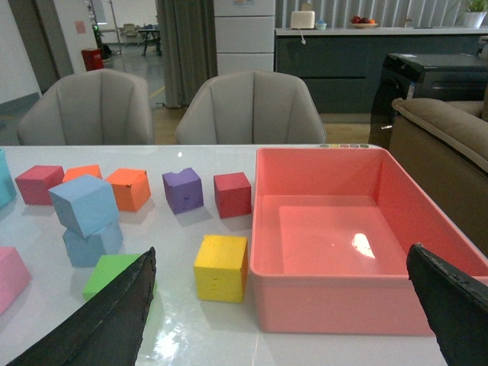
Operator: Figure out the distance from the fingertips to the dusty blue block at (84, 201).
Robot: ~14.9 inches
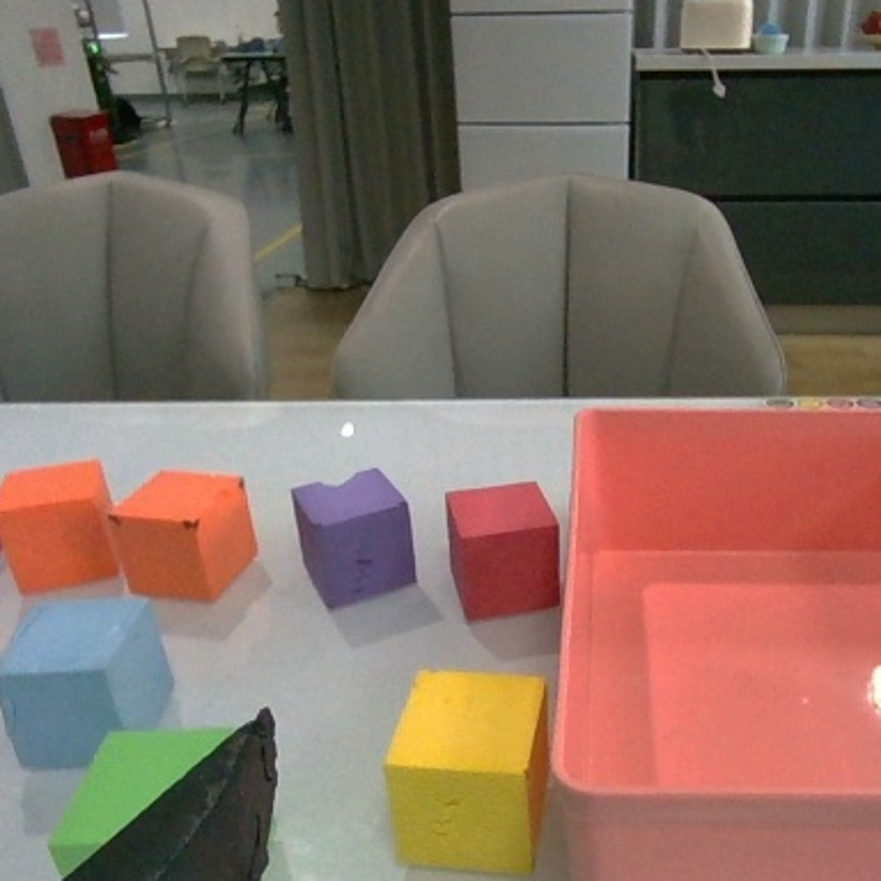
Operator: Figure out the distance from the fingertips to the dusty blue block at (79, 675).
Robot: ~16.0 inches
